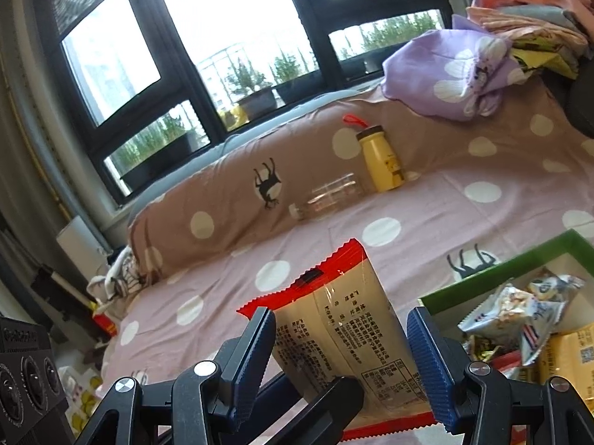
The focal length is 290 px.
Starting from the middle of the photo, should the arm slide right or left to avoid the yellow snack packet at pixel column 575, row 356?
left
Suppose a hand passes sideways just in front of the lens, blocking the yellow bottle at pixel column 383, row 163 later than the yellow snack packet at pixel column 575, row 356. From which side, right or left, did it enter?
right
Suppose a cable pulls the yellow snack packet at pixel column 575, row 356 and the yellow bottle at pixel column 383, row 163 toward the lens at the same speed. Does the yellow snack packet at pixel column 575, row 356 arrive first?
yes
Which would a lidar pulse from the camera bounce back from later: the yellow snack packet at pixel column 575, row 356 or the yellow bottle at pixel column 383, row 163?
the yellow bottle
